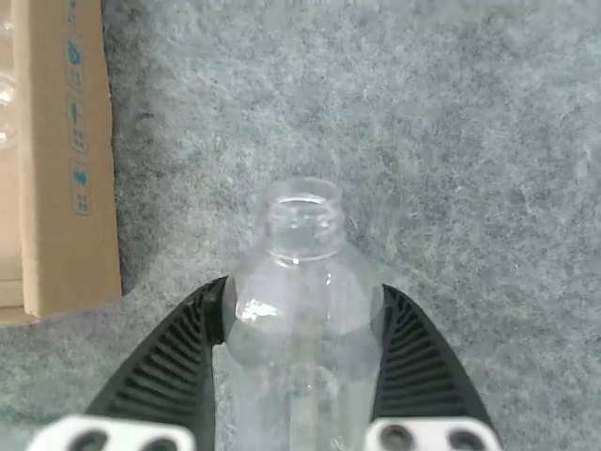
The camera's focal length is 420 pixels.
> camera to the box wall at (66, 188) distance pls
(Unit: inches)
5.8
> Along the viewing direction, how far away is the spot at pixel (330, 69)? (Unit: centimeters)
19.4
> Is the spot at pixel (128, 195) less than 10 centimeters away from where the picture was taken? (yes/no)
no
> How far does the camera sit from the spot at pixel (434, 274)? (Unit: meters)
0.185
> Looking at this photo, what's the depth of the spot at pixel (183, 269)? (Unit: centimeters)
18.8
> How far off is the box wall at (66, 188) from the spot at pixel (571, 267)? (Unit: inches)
8.0
